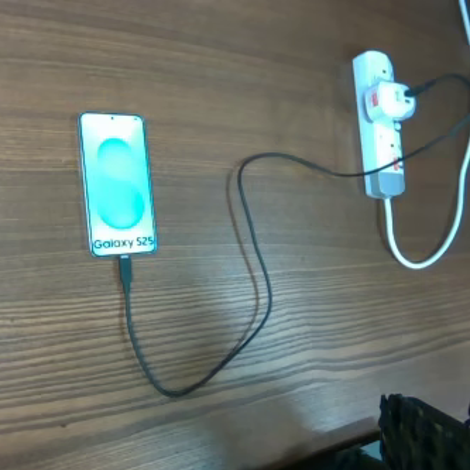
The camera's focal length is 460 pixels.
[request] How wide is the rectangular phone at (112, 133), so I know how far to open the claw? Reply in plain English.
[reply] In reality, the rectangular phone at (112, 133) is 7.2 cm wide.
